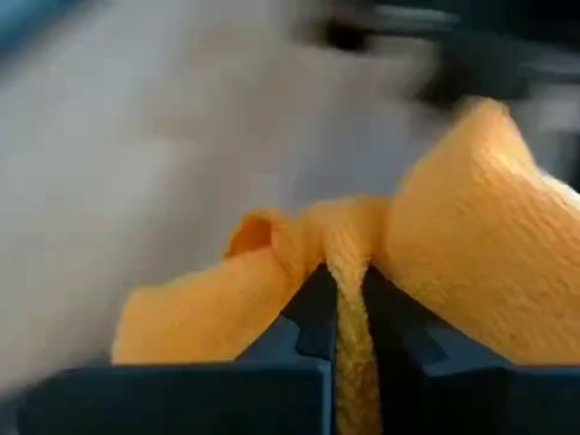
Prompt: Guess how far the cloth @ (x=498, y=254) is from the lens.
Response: I'd estimate 9.0 cm.

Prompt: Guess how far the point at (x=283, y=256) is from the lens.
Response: I'd estimate 10.5 cm.

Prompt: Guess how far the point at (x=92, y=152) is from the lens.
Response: I'd estimate 16.0 cm.

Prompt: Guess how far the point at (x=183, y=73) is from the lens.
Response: I'd estimate 19.4 cm.

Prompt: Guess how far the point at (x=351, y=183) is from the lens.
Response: I'd estimate 16.3 cm.

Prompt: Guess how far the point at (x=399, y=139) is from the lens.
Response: I'd estimate 18.1 cm.

